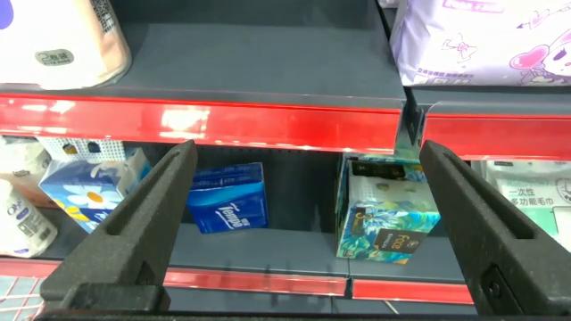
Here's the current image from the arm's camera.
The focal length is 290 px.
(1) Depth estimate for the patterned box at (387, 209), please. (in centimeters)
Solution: 43.6 cm
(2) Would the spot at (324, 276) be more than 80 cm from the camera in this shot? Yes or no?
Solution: no
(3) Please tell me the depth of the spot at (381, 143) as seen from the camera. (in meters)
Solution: 0.259 m
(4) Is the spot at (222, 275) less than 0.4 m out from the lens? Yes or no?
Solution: no
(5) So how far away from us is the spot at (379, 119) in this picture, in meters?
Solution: 0.253 m
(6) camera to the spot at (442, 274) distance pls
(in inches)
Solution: 22.3 in
